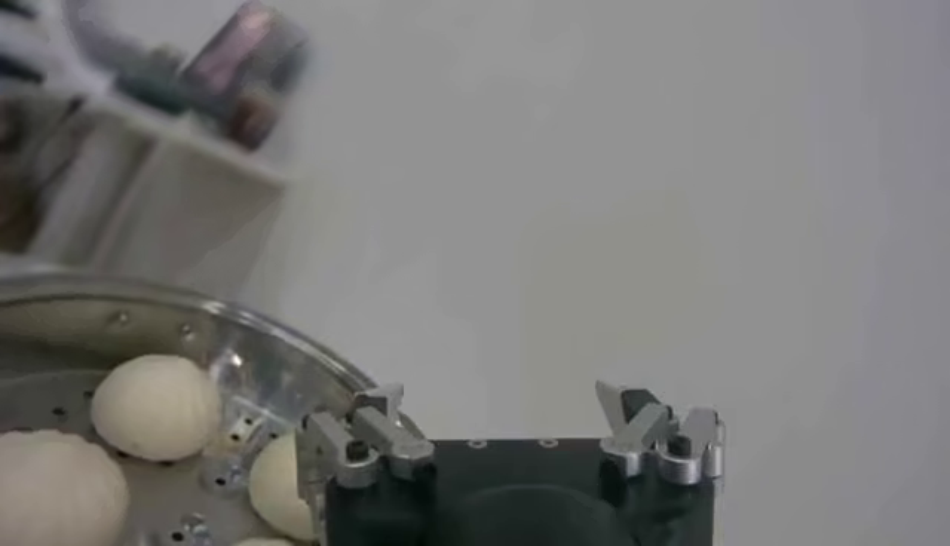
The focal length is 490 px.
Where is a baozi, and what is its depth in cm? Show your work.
Pixel: (150, 404)
Endpoints: (155, 355), (155, 462)
Span in the image = 462 - 355 = 107 px
Physical span ≈ 6.7 cm
Depth = focal length × physical span / span in the image = 490 × 6.7 / 107 = 30.7 cm
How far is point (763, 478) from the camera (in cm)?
42.1
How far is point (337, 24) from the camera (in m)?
1.04
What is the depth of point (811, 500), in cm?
39.9
